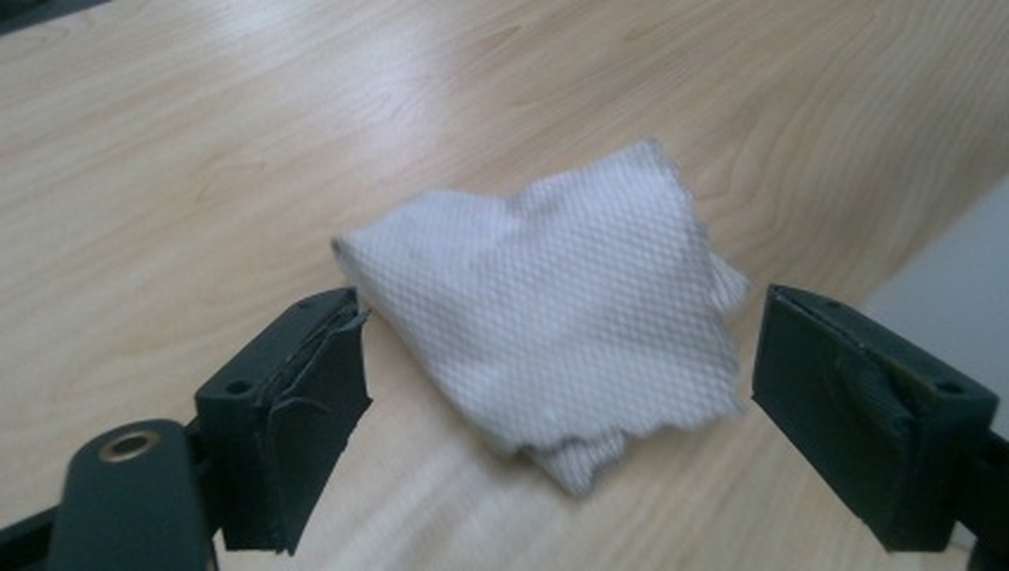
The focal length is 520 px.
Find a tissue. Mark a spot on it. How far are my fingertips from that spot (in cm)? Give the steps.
Where the fingertips would meet: pixel (548, 319), depth ≈ 11.4 cm
Tissue: pixel (553, 310), depth ≈ 16.4 cm
Ahead = object depth − fingertip depth = 16.4 − 11.4 = 5.0 cm
Right of the fingertips ≈ 0.6 cm
Down from the fingertips ≈ 0.0 cm
Distance = √(ahead² + right² + down²) = √(5.0² + 0.6² + 0.0²) = 5.0 cm
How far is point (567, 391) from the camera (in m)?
0.157
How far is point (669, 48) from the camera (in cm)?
30.0
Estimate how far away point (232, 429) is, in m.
0.066
